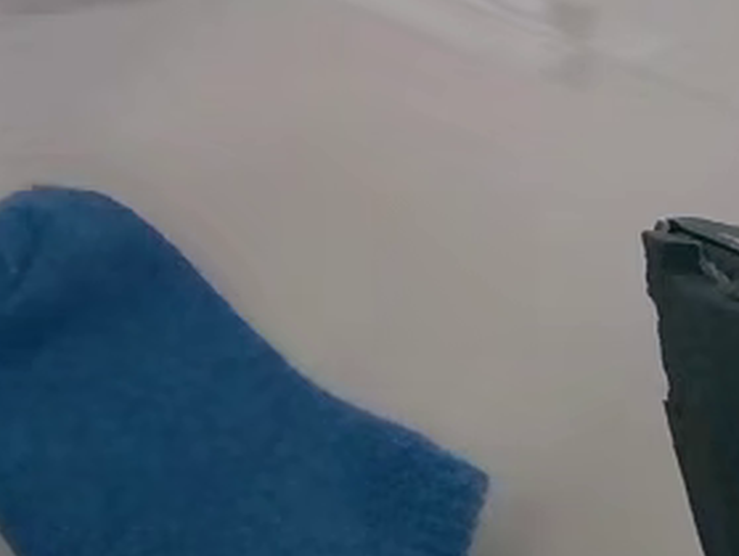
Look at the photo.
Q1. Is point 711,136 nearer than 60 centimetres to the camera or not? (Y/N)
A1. Y

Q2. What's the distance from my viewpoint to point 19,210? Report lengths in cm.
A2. 25.7 centimetres

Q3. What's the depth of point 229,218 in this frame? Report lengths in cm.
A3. 29.6 centimetres

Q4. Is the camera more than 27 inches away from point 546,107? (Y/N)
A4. N

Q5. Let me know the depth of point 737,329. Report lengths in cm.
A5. 8.9 centimetres

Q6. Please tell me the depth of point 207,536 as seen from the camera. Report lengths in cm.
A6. 21.4 centimetres

